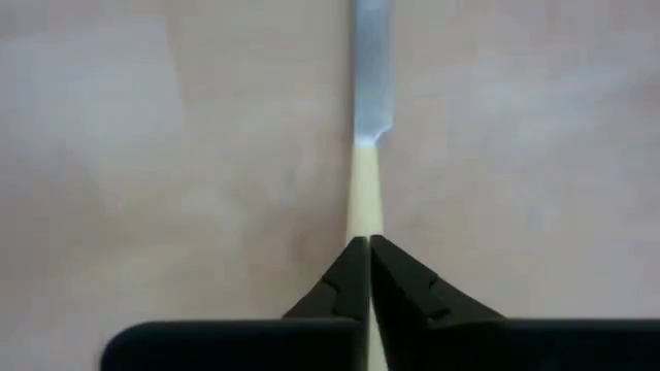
Could you estimate how far pixel (137, 275) is from the camera, in cm? Leave out the unit.

13

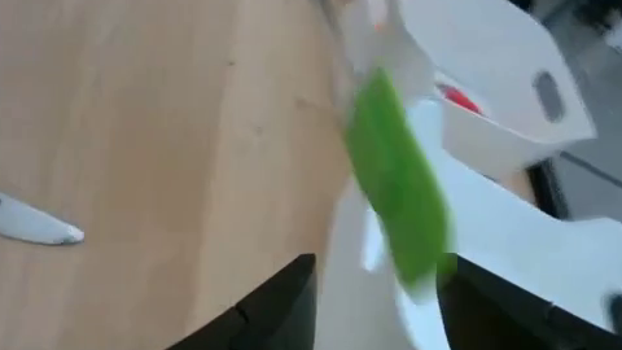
Could you estimate how far pixel (68, 248) is from the camera, in cm? Leave out the unit.

18

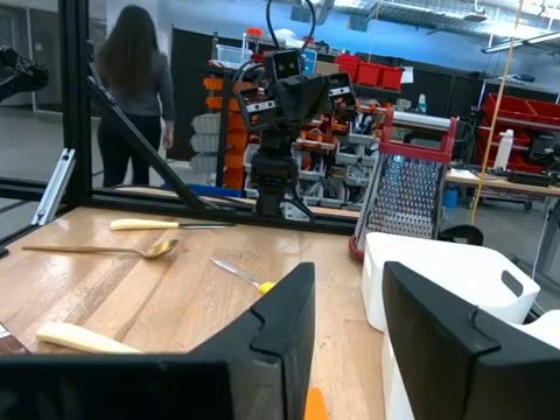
Could you estimate how far pixel (527, 127) is from the camera, in cm? Leave out the unit.

368

